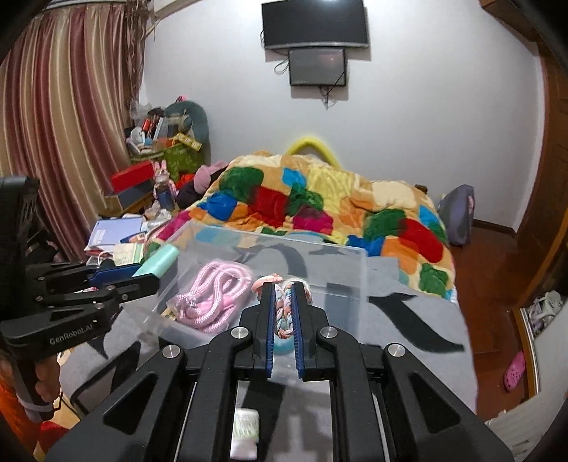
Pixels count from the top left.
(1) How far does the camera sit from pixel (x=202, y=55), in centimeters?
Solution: 127.9 centimeters
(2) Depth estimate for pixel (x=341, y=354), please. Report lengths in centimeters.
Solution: 6.4 centimeters
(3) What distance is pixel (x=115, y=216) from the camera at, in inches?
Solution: 38.7 inches
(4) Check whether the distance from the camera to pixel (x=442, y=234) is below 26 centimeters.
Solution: No
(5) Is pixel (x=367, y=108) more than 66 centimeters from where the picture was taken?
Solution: Yes
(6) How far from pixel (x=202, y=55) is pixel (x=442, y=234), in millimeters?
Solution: 2040 millimeters
